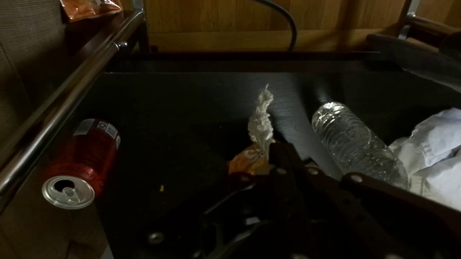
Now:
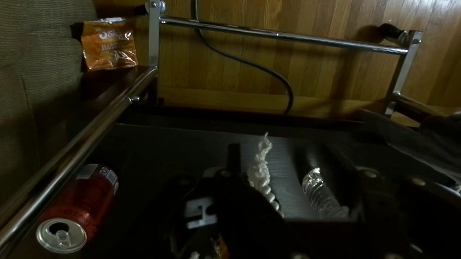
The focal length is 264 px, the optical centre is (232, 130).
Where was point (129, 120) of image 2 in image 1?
[119, 68]
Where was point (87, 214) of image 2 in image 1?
[91, 170]
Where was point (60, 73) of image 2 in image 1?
[39, 26]
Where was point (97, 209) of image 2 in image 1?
[101, 164]
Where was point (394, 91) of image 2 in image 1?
[409, 13]
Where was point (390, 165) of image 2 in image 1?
[405, 93]
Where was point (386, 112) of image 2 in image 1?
[399, 38]
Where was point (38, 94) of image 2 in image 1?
[19, 51]
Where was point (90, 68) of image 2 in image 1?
[71, 18]
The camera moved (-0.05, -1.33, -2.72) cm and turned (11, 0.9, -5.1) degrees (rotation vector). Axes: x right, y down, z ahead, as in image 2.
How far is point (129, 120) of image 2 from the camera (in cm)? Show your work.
In image 1: (119, 68)
Lens distortion: small
Without the rotation = (119, 68) rotated by (-11, -0.9, 5.1) degrees = (121, 110)
Parallax in y = 110 - 120 = -10 px
Pixels from centre = 110 - 130 = -20 px
Depth = (focal length * move down - pixels from centre * move ahead) / parallax = (264 * (-1.33) - (-20) * (-2.72)) / (-10) = (-351.12 - 54.4) / (-10) = -405.52 / (-10) = 40.6 cm
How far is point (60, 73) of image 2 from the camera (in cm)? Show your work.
In image 1: (39, 26)
Lens distortion: small
Without the rotation = (39, 26) rotated by (-11, -0.9, 5.1) degrees = (52, 64)
Parallax in y = 64 - 73 = -9 px, too small to triangulate
Estimated depth ~ 59.8 cm
